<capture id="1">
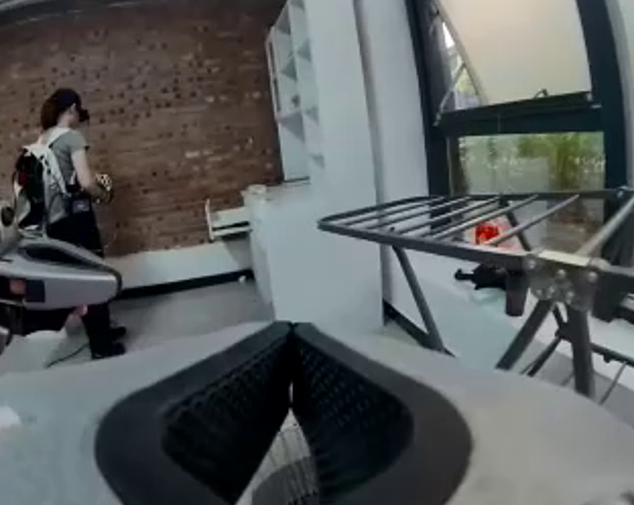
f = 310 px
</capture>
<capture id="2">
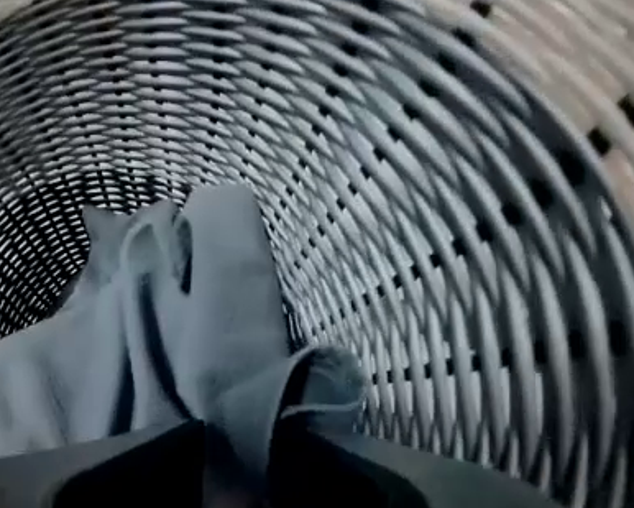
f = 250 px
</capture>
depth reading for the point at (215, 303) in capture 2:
0.11 m
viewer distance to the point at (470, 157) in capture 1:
1.48 m
